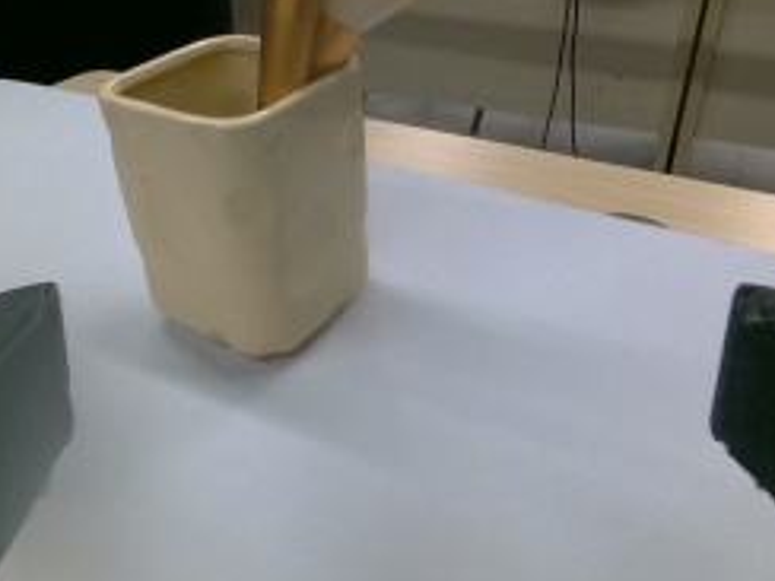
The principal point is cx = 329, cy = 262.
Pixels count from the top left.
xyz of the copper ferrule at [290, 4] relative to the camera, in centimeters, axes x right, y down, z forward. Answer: (-1.3, -8.7, 23.4)
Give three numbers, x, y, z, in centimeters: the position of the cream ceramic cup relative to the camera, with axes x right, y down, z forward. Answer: (-2.9, -2.9, 23.2)
